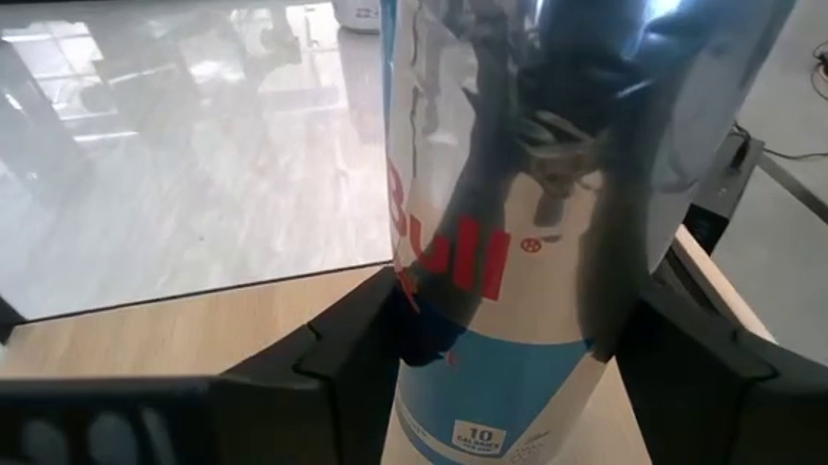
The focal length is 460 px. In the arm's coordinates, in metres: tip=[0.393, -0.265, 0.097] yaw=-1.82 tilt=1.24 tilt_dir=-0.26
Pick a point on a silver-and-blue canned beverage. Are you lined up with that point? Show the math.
Silver-and-blue canned beverage: pixel (487, 236)
Where the gripper would land if it went straight down: (478, 455)
Gap right in the picture ≈ -0.009 m
Gap up in the picture ≈ -0.022 m, ignoring height (the point only appears above the landing spot because of the viewpoint)
Picture right, in the arm's axes = (cos(yaw), sin(yaw)) = (cos(-1.82), sin(-1.82)) = (-0.247, -0.969)
Picture up, in the arm's axes = (-sin(yaw), cos(yaw)) = (0.969, -0.247)
Move = gap right × picture right + gap up × picture up = -0.009 × (-0.247, -0.969) + (-0.022) × (0.969, -0.247) = (-0.019, 0.014) m
New position = tip + move = (0.393, -0.265) + (-0.019, 0.014) = (0.374, -0.251) m
Length of the move = √((-0.019)² + 0.014²) = 0.024 m
Lined up (within 0.02 m)? 0.024 ≥ 0.02, so no
